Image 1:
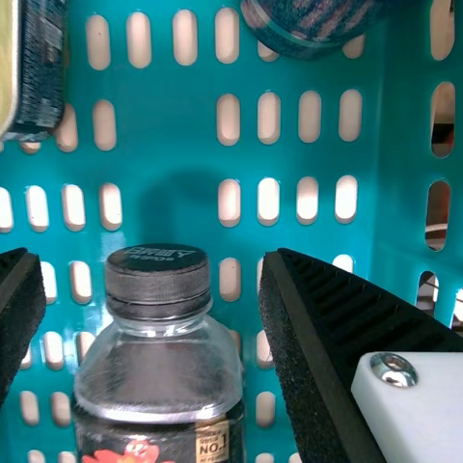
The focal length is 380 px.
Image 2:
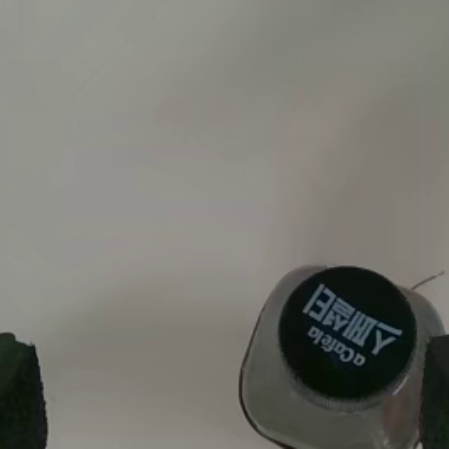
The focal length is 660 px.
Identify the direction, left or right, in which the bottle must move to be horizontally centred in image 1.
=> right
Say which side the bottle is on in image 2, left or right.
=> right
